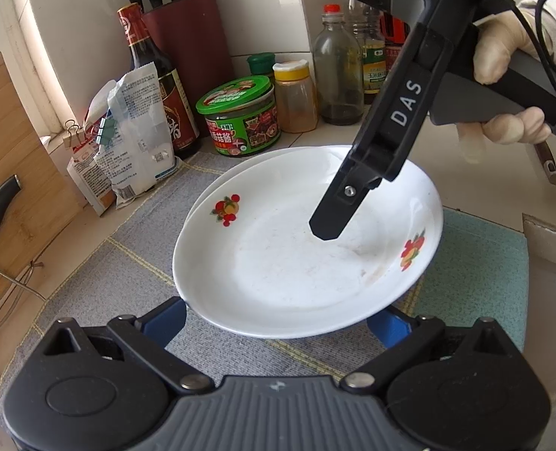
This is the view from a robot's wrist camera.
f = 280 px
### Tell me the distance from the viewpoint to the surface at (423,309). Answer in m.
about 0.179 m

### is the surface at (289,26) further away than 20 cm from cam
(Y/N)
Y

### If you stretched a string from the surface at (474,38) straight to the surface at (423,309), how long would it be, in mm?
about 185 mm

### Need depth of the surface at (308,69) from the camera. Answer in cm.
about 33.1 cm

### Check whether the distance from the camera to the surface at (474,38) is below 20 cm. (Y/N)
Y

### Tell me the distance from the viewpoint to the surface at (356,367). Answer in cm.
about 16.2 cm

